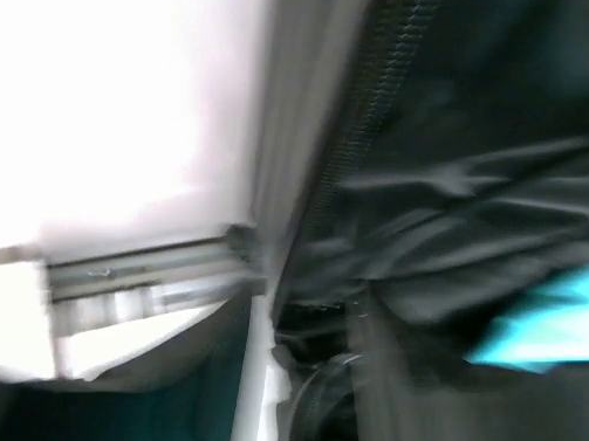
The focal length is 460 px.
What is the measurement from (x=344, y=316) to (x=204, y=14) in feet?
0.699

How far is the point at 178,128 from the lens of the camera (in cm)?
28.6

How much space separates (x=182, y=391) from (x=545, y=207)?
0.371m

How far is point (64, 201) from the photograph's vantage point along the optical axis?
0.326 meters

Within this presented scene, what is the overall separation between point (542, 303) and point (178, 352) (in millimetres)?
290

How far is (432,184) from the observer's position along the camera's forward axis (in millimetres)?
313

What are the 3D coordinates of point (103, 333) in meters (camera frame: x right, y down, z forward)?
(-0.154, 0.092, 0.377)

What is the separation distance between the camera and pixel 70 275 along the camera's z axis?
0.397 meters

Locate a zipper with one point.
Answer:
[356,101]

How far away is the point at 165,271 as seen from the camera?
40.9cm

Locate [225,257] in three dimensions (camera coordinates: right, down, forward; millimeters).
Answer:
(-63, 35, 424)

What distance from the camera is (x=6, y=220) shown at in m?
0.332

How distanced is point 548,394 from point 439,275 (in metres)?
0.310

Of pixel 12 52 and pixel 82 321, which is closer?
pixel 12 52

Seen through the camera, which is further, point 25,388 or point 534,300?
point 534,300

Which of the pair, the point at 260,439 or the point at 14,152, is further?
the point at 260,439

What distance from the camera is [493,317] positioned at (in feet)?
1.087

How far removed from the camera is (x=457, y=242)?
13.27 inches
